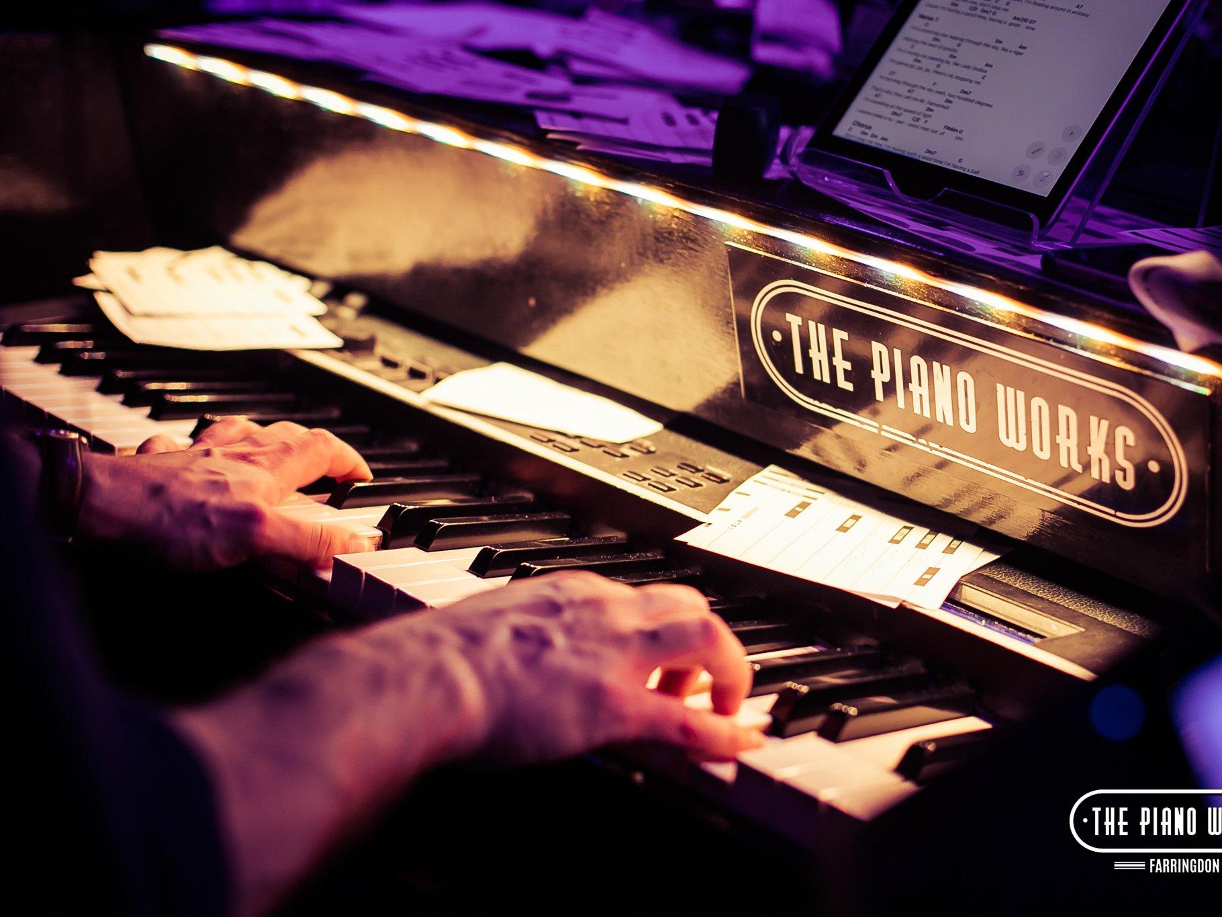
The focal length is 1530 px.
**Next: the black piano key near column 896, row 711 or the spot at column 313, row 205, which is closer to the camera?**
The black piano key near column 896, row 711.

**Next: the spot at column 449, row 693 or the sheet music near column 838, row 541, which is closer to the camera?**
The spot at column 449, row 693.

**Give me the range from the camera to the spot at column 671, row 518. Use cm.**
~84.4 cm.

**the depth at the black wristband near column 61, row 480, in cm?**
~82.8 cm.

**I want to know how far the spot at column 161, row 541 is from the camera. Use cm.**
~84.0 cm.

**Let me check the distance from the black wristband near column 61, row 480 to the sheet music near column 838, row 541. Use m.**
~0.421 m.

